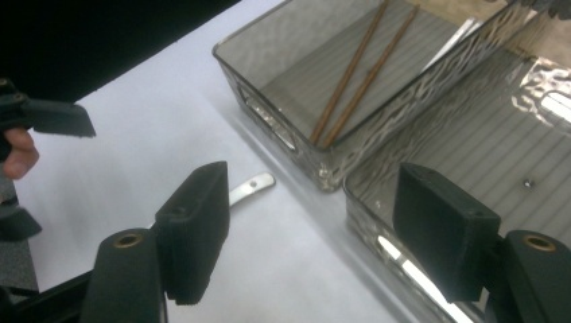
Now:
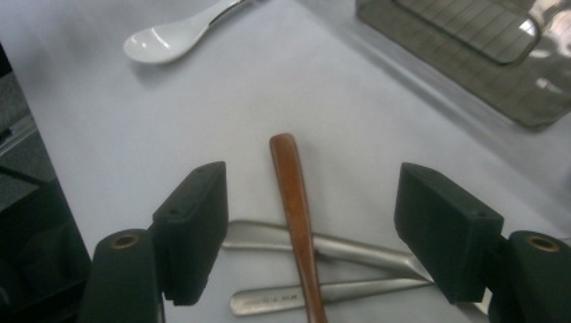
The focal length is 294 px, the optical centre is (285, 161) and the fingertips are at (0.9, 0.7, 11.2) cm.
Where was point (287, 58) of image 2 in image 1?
[282, 265]
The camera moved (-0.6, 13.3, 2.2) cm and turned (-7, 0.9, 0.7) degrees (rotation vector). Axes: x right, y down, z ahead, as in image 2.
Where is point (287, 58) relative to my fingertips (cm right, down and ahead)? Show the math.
Same point in image 1: (282, 265)
Lens distortion: small
With the camera's turn undone = (282, 265) rotated by (7, -0.9, -0.7) degrees = (279, 226)
Shift in y = 226 - 58 = 168 px
Pixels from centre = 226 - 161 = 65 px
Depth = (focal length · move down - pixels from centre · move ahead) / shift = (294 · 13.3 - 65 · 2.2) / 168 = (3910.2 - 143) / 168 = 3767.2 / 168 = 22.4 cm
Right of the camera = (x - centre x) · depth / focal length = (287 - 285) · 22.4 / 294 = 0.2 cm
Down from the camera = (y - centre y) · depth / focal length = (58 - 161) · 22.4 / 294 = -7.8 cm
Offset = (right, down, depth) - fingertips = (0.2, -7.8, 22.4) - (0.9, 0.7, 11.2) = (-0.7, -8.5, 11.2) cm
Between the fingers? no
